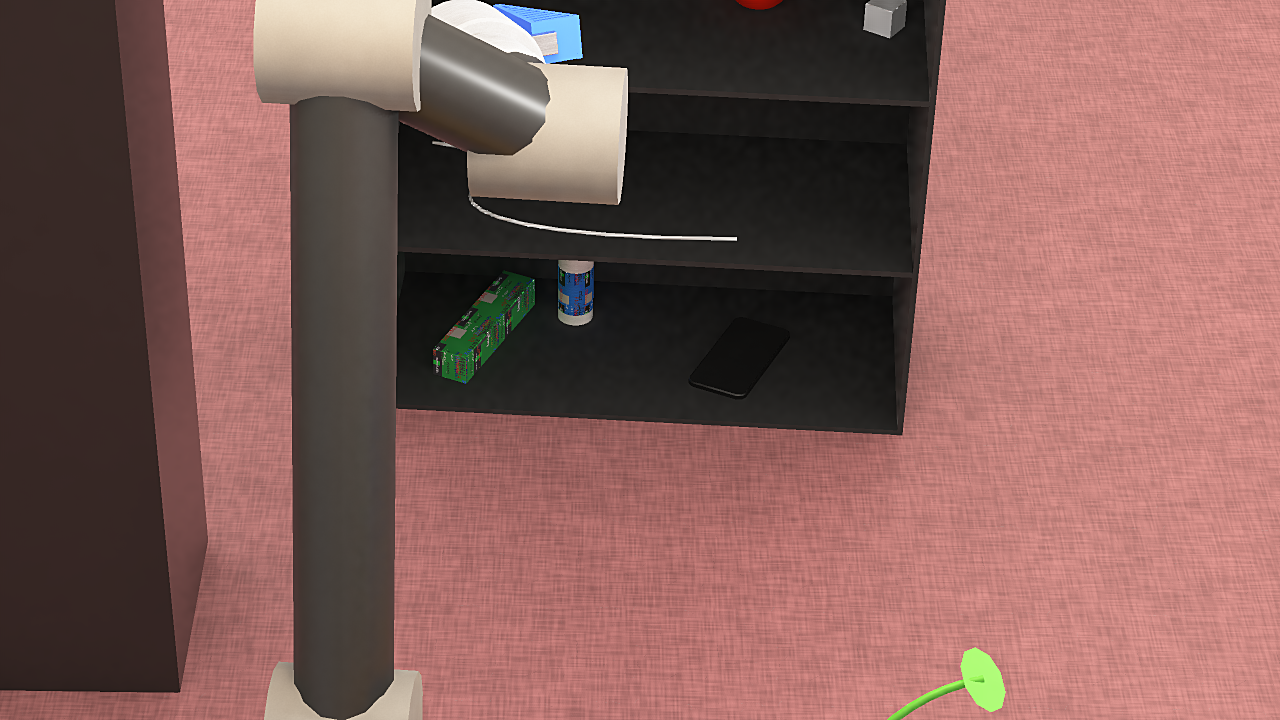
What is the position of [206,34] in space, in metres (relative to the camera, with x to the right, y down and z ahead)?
(-0.651, -0.488, 4.200)

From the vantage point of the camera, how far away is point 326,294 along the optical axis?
1471mm

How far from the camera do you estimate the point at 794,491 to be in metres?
3.34

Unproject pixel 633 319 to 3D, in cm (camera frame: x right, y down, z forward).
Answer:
(-0.8, -5.2, 360.7)

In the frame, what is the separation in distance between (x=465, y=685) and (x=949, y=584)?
0.57 m

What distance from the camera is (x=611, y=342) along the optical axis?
356.4 cm

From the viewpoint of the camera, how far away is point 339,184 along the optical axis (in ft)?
4.75

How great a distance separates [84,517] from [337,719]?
1.37 meters

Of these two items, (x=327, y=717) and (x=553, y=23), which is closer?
(x=327, y=717)

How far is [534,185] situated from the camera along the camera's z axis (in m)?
1.51

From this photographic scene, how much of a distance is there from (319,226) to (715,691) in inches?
65.57

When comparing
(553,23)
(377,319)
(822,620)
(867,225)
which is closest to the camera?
(377,319)

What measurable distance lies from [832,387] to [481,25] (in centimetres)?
192.3

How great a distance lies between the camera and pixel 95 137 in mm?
2612

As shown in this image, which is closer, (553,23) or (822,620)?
(553,23)

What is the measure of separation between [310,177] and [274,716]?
319 mm

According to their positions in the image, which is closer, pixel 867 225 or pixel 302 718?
pixel 302 718

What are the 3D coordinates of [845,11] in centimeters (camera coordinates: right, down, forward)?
(24.4, -41.4, 332.5)

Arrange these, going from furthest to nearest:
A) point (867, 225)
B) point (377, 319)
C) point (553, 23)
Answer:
point (867, 225), point (553, 23), point (377, 319)

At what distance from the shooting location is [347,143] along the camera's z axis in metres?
1.44

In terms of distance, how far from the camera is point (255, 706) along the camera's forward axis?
300.9 centimetres

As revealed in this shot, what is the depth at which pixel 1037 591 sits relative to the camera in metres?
3.20

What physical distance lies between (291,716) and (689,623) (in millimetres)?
1591
